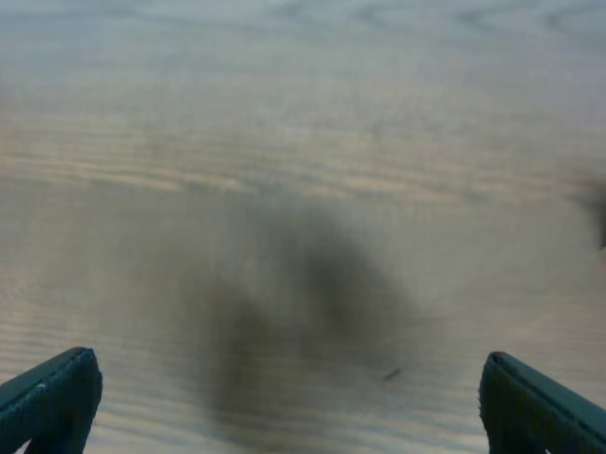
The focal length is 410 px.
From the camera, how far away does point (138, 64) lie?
1.332 ft

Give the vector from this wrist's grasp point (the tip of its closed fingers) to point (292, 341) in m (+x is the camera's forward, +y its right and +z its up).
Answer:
(0.169, -0.002, -0.040)

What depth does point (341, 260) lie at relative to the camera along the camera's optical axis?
0.968 feet

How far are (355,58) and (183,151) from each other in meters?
0.198

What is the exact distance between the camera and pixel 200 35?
430 millimetres

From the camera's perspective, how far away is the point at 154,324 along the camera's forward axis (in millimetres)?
267

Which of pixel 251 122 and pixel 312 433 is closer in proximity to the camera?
pixel 312 433

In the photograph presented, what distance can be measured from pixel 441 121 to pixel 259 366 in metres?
0.261

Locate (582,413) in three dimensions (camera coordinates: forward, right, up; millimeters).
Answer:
(67, 45, -30)

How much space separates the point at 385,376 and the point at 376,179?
15.3 centimetres

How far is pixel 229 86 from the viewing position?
390 mm

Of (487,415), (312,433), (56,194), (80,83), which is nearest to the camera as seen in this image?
(487,415)

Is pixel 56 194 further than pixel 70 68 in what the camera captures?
No

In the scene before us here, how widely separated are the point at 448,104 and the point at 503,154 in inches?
2.74

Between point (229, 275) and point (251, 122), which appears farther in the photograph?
point (251, 122)

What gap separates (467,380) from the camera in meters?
0.254

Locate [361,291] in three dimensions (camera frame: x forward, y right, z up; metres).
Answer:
(0.283, 0.040, -0.044)

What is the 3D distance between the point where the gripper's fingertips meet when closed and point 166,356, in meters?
0.187

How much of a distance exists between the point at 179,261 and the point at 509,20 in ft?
1.402

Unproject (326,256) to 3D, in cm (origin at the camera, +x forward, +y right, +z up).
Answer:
(29.7, 1.7, -2.1)

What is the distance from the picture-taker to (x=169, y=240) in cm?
30.1

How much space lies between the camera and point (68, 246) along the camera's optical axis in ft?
0.973

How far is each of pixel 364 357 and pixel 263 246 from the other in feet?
0.342

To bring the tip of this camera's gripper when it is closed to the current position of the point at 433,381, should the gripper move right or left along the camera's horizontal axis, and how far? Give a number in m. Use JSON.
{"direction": "right", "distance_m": 0.085}

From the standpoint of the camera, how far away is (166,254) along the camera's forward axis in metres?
0.295

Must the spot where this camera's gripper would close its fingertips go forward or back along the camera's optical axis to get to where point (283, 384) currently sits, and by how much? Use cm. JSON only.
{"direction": "forward", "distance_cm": 15.4}

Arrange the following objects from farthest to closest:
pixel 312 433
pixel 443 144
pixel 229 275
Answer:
pixel 443 144
pixel 229 275
pixel 312 433
